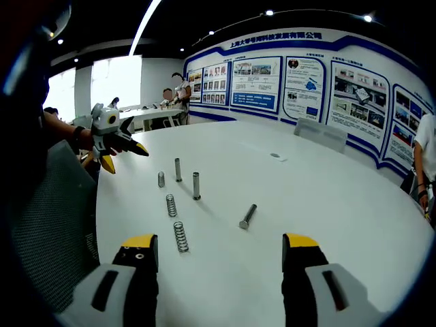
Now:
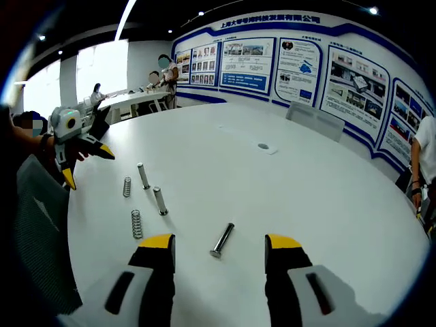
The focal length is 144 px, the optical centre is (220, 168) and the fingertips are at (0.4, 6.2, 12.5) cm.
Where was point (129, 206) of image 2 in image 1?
[163, 193]
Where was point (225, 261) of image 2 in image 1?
[251, 232]
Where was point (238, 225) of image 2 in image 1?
[259, 208]
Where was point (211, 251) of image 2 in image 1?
[241, 221]
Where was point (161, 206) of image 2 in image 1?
[196, 192]
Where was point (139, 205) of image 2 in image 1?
[172, 193]
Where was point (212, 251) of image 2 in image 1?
[242, 222]
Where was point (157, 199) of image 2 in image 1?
[195, 183]
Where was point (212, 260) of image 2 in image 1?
[240, 231]
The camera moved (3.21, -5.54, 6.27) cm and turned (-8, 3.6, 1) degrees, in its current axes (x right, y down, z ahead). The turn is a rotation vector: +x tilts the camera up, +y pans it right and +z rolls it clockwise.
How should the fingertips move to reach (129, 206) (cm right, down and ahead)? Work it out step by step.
Match in image 1: (163, 193)
Lens distortion: too large to triangulate
Depth by eye ≈ 22.7 cm
Right of the camera ≈ -17.3 cm
Down from the camera ≈ 7.3 cm
From the fingertips = (right, down, depth) - fingertips = (-17.3, 7.3, 22.7) - (0.4, 6.2, 12.5) = (-17.7, 1.1, 10.2) cm
Would the fingertips close on that exact spot? no
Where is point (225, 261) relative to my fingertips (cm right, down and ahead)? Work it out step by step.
Match in image 1: (251, 232)
Lens distortion: too large to triangulate
Depth by eye ≈ 17.0 cm
Right of the camera ≈ 0.7 cm
Down from the camera ≈ 13.1 cm
From the fingertips = (right, down, depth) - fingertips = (0.7, 13.1, 17.0) - (0.4, 6.2, 12.5) = (0.3, 6.9, 4.5) cm
Would the fingertips close on that exact spot? no
